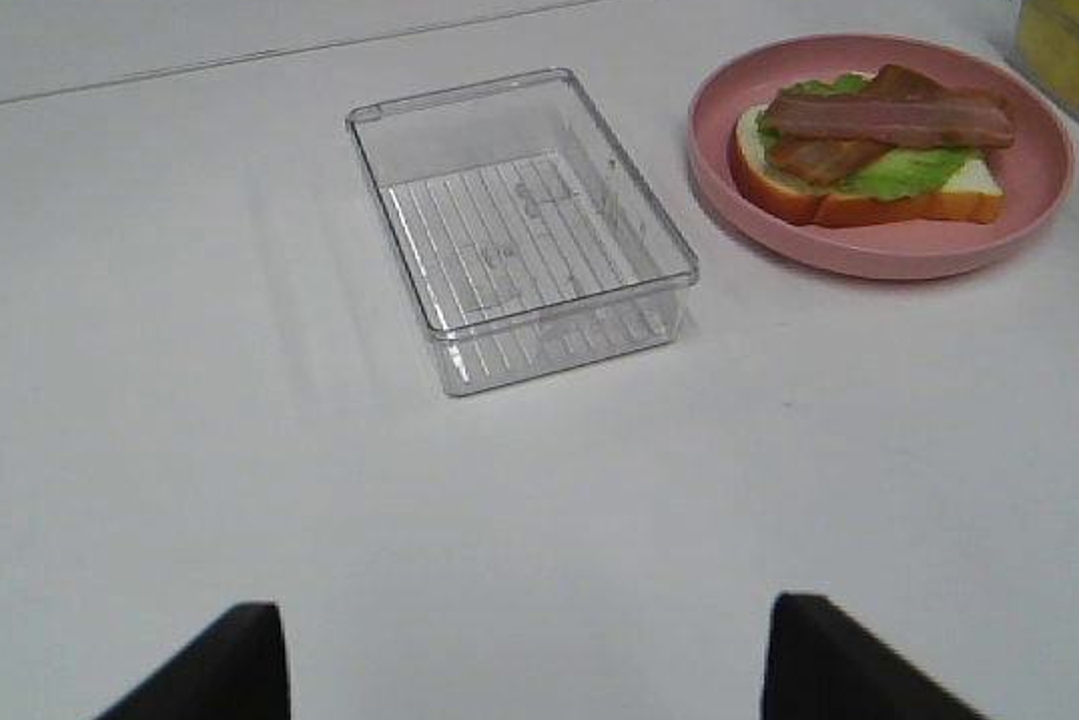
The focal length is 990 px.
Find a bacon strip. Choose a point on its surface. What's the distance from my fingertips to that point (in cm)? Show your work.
Where the fingertips would meet: pixel (520, 667), depth ≈ 12.1 cm
Bacon strip: pixel (955, 119), depth ≈ 55.5 cm
Ahead = object depth - fingertip depth = 55.5 - 12.1 = 43.4 cm
Right of the fingertips ≈ 24.1 cm
Down from the fingertips ≈ -19.2 cm
Distance = √(ahead² + right² + down²) = √(43.4² + 24.1² + (-19.2)²) = 53.2 cm
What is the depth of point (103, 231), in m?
0.56
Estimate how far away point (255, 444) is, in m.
0.46
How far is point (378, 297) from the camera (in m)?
0.52
